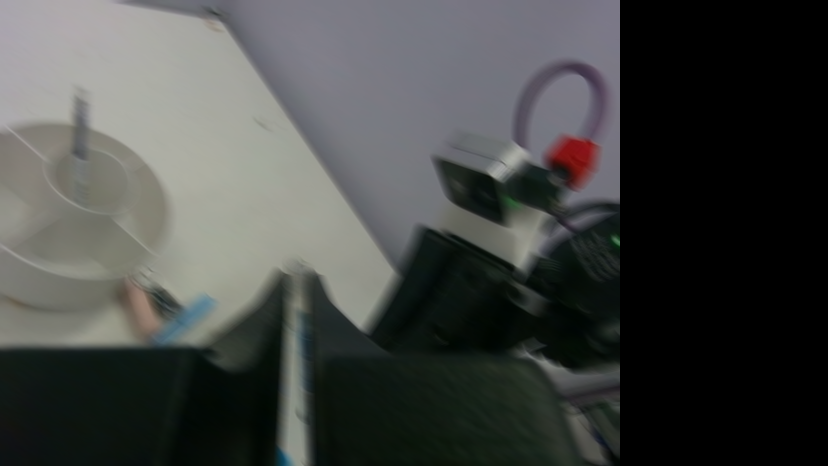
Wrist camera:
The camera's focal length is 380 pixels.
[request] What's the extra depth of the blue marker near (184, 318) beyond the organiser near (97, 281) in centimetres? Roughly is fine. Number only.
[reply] 10
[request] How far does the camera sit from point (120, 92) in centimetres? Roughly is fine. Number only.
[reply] 51
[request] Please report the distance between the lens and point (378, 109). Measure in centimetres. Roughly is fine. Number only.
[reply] 73
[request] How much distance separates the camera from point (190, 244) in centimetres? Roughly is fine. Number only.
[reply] 47
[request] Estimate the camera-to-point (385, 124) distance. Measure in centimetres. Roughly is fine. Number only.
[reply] 74
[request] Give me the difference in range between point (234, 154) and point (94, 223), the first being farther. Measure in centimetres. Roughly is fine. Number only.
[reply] 31
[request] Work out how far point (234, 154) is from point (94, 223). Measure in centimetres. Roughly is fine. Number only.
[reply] 34
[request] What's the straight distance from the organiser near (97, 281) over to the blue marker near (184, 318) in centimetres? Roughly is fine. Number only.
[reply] 12
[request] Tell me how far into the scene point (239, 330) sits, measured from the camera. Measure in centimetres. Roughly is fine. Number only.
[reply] 9
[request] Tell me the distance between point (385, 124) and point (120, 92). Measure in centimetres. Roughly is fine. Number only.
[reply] 46
